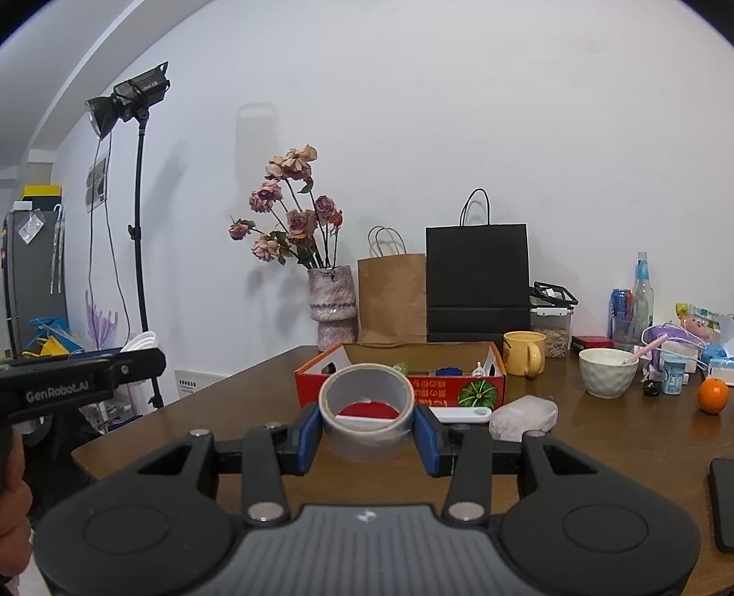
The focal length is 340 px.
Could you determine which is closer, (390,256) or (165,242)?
(390,256)

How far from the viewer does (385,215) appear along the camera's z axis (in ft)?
3.107

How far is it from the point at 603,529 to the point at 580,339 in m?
0.865

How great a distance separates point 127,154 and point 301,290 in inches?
57.21

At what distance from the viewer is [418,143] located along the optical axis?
2.847 feet

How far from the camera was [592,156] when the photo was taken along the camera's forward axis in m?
0.691

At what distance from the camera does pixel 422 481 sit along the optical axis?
13.71 inches

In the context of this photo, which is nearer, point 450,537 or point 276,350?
point 450,537

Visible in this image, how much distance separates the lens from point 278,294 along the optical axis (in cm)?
113.6

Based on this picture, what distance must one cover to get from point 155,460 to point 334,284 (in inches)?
34.11

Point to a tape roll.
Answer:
(366, 411)

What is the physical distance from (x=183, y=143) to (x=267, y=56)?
53.8 cm

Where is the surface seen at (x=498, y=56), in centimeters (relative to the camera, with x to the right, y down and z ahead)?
(38.5, -81.5, 71.1)

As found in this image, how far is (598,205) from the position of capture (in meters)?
0.716

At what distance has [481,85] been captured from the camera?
758mm

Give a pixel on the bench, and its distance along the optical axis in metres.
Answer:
[597, 436], 0.376 metres

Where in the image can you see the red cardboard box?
(441, 394)

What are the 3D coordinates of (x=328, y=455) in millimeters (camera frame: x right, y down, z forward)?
(-51, 159, 418)

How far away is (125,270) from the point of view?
1493mm

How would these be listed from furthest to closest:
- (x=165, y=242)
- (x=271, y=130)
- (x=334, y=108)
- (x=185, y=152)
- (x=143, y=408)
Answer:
1. (x=143, y=408)
2. (x=165, y=242)
3. (x=185, y=152)
4. (x=271, y=130)
5. (x=334, y=108)
